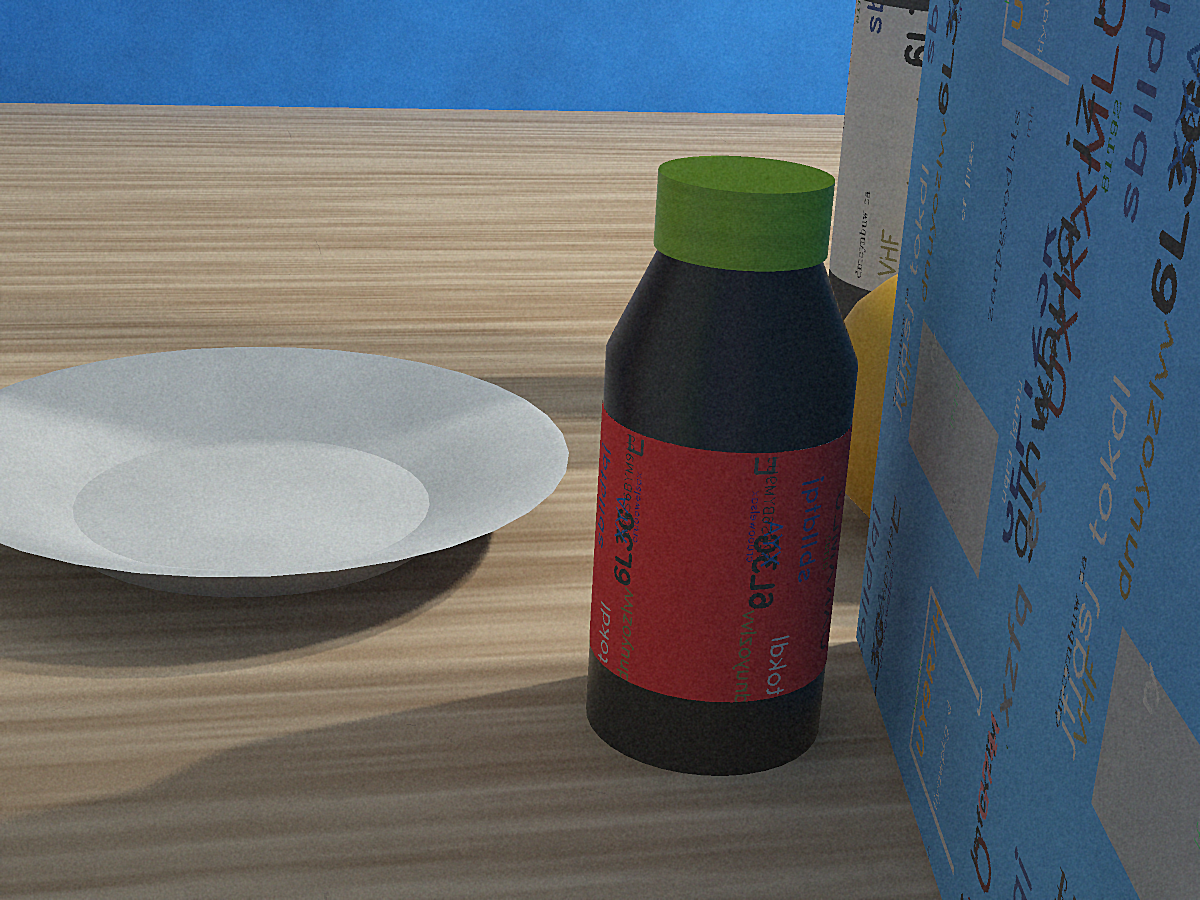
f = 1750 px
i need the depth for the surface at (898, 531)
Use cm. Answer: 32.7
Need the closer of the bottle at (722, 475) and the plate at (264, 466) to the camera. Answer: bottle
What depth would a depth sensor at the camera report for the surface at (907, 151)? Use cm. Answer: 45.7
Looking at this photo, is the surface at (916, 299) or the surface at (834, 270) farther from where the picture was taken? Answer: surface at (834, 270)
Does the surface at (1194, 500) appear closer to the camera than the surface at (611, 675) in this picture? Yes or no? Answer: yes
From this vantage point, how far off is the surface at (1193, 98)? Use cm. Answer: 18.4
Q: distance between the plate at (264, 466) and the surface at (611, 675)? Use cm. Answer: 14.6
